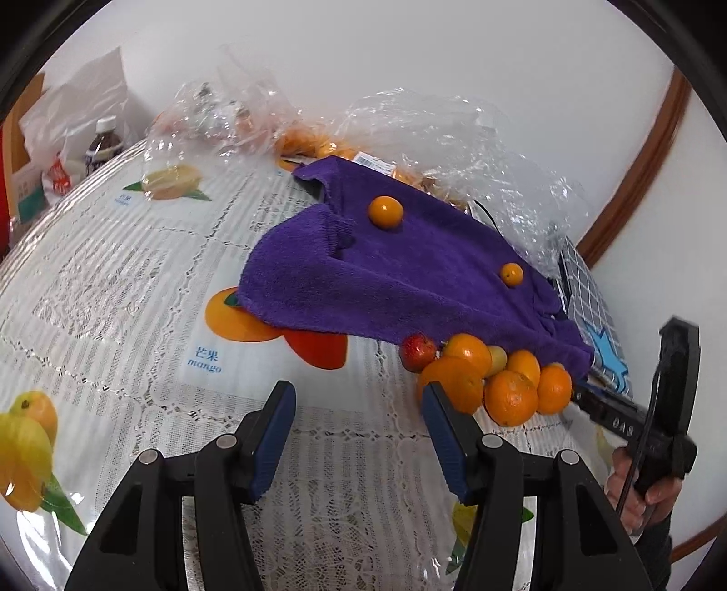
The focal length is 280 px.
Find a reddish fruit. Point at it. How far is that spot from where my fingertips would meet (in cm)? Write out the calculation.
Where the fingertips would meet: pixel (358, 388), depth ≈ 13.1 cm
Reddish fruit: pixel (417, 349), depth ≈ 16.4 cm
Forward = object depth − fingertip depth = 16.4 − 13.1 = 3.3 cm
Right of the fingertips ≈ 3.5 cm
Down from the fingertips ≈ -1.5 cm
Straight-line distance = √(forward² + right² + down²) = √(3.3² + 3.5² + (-1.5)²) = 5.0 cm
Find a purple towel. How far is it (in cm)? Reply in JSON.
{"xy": [326, 272], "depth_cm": 14.6}
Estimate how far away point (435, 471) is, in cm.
13.1
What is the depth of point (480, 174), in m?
0.375
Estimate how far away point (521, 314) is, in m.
0.290
